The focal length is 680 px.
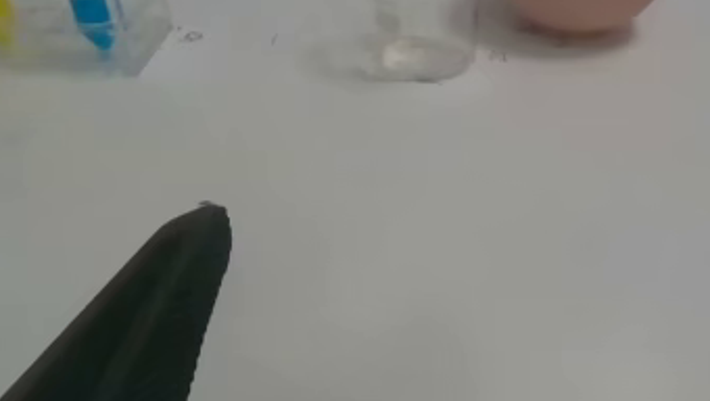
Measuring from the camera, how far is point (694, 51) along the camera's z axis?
1.671ft

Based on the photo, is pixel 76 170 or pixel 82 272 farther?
pixel 76 170

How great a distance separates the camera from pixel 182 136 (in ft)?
1.405

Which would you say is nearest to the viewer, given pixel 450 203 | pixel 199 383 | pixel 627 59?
pixel 199 383

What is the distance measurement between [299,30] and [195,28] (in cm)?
8.1

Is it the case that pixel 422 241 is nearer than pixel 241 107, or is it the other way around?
pixel 422 241

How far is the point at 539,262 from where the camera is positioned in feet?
1.065

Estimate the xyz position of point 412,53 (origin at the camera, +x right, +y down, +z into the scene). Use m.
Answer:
(0.041, -0.100, 0.474)

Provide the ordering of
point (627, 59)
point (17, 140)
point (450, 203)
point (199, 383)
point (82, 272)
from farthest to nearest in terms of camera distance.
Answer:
point (627, 59) → point (17, 140) → point (450, 203) → point (82, 272) → point (199, 383)

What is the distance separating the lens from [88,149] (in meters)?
0.420

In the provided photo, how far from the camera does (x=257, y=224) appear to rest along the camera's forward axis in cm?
35.7

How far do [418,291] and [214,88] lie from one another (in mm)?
237

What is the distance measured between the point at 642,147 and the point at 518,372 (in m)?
0.201

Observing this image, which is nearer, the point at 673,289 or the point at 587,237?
the point at 673,289

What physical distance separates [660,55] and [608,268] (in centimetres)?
25.7

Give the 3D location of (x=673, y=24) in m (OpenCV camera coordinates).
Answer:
(0.262, -0.145, 0.548)

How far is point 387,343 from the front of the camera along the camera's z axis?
0.288 meters

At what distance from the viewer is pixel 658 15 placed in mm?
561

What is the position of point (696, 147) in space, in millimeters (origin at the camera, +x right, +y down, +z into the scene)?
(211, -33, 404)

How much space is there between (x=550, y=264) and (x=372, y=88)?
20.1 cm

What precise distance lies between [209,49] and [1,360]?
0.297 metres

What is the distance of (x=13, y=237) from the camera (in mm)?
357

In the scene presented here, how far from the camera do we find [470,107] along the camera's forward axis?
44.8cm
